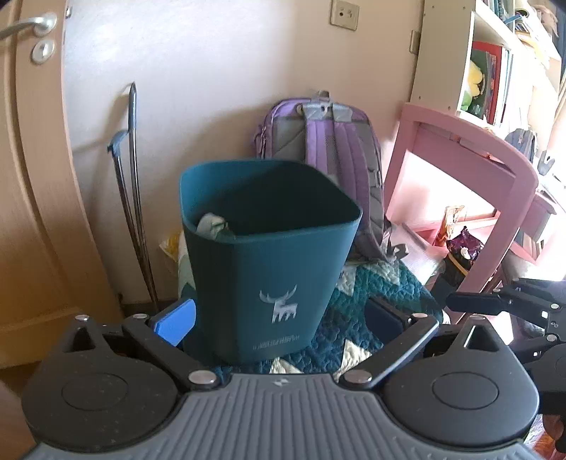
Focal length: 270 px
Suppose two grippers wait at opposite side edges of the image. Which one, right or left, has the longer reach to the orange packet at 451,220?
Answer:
left
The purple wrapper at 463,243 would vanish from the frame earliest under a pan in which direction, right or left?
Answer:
left
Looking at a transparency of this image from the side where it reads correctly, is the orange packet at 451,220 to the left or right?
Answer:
right
